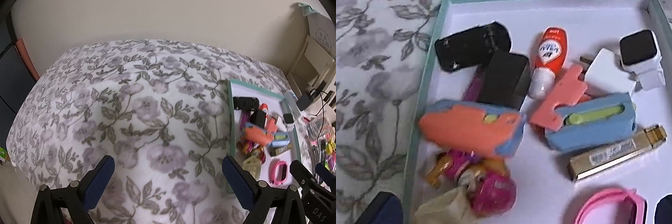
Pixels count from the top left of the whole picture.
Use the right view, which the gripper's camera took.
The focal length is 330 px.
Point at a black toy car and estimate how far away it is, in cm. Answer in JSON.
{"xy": [471, 45], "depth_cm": 29.4}
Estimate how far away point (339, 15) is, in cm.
39.0
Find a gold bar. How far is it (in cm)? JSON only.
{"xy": [616, 154], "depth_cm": 23.4}
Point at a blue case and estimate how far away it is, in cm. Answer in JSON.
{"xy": [589, 126], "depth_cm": 23.7}
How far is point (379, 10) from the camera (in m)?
0.38
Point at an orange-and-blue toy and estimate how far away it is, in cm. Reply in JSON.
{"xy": [473, 129], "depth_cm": 22.0}
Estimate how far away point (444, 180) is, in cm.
23.4
